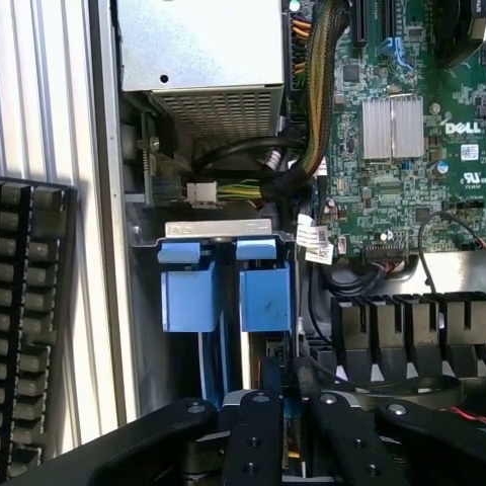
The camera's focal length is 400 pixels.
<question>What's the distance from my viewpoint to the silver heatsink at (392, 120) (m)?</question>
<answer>0.290</answer>
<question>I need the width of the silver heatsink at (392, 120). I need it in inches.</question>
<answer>1.7</answer>
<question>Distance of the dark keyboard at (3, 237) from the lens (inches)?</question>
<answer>11.7</answer>
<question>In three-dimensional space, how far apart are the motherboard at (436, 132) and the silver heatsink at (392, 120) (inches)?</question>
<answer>1.5</answer>
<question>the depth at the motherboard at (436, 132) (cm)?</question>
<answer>29.7</answer>
